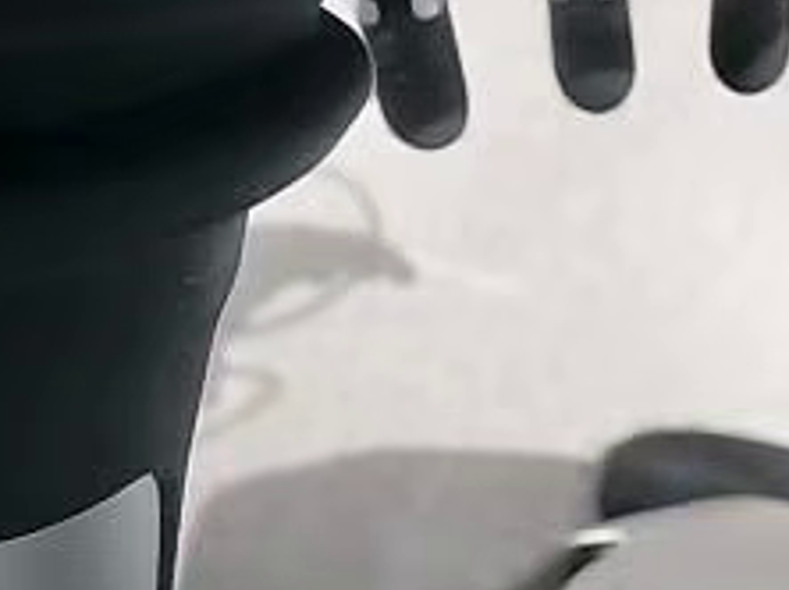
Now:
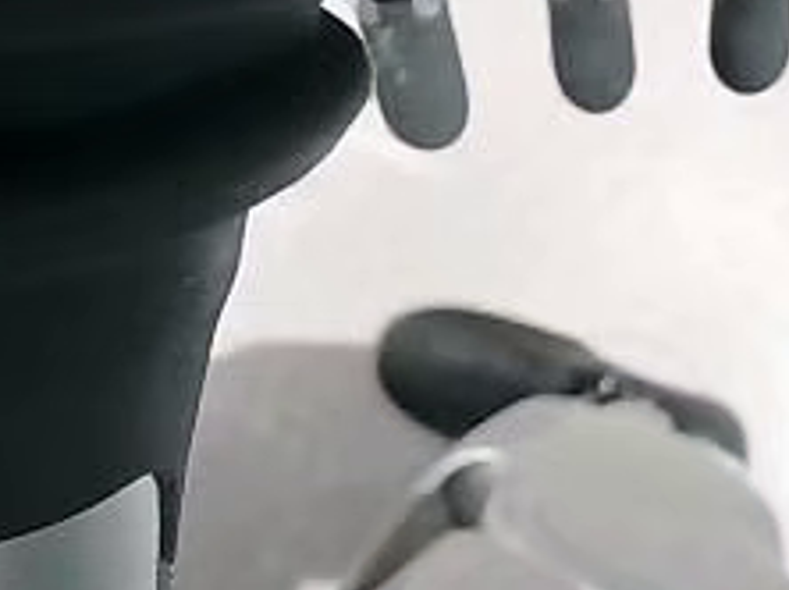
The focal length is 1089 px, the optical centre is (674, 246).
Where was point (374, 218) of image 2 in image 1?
[580, 342]
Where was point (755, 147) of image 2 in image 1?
out of view
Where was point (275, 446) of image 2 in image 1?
out of view
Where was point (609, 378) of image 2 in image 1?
out of view
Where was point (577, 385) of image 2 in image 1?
out of view
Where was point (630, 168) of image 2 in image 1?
out of view
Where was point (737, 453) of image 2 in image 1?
out of view
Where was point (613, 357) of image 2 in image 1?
out of view
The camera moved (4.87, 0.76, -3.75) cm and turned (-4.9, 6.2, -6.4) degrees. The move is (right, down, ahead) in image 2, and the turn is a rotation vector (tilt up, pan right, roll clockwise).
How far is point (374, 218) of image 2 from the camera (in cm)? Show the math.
In image 1: (580, 342)
Lens distortion: small
With the camera's turn undone = (580, 342) rotated by (4.9, -6.2, 6.4) degrees = (455, 232)
Shift in x = 455 - 374 = 81 px
Pixels from centre = 455 - 674 = -219 px
Depth = (focal length * move right - pixels from centre * move ahead) / shift = (1089 * 4.87 - (-219) * (-3.75)) / 81 = (5303.43 - 821.25) / 81 = 4482.18 / 81 = 55.3 cm
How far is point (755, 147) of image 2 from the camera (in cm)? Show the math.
In image 1: out of view, so can't triangulate
Depth: about 55.3 cm
